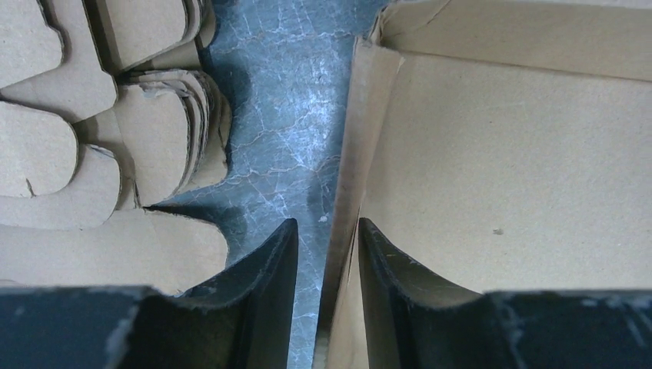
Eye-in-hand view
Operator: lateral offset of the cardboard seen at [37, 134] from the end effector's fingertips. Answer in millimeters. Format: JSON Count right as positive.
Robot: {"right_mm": -129}
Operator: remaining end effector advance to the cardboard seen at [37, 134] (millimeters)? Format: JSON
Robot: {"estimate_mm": 31}
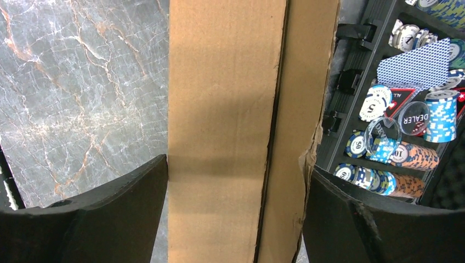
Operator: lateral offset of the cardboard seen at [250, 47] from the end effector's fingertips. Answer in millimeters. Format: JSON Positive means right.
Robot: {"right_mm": 12}
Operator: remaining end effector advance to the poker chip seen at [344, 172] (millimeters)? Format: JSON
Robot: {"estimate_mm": 92}
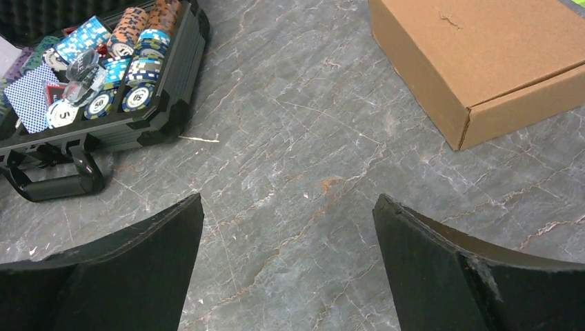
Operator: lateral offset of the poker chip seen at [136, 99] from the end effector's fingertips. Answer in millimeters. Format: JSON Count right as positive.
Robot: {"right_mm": -163}
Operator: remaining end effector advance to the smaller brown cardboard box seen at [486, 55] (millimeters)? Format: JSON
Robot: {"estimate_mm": 106}
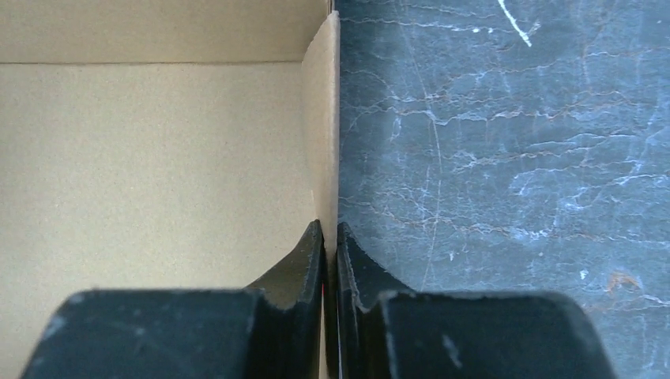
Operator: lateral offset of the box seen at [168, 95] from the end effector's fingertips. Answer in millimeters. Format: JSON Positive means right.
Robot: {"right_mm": -76}
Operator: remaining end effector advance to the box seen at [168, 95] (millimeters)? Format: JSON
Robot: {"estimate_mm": 54}
